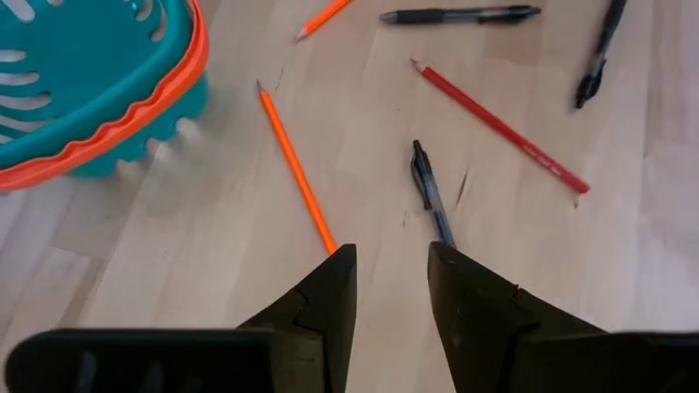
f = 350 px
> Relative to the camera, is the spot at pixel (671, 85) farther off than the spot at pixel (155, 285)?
Yes.
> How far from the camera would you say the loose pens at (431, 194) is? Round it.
27 cm.
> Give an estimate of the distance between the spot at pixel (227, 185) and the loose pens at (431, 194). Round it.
16 cm.
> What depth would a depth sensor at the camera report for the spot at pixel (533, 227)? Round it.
27 cm.
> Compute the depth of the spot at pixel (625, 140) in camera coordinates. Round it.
28 cm.
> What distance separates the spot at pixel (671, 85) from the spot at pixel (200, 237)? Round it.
40 cm.
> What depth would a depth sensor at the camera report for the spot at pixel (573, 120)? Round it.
29 cm.
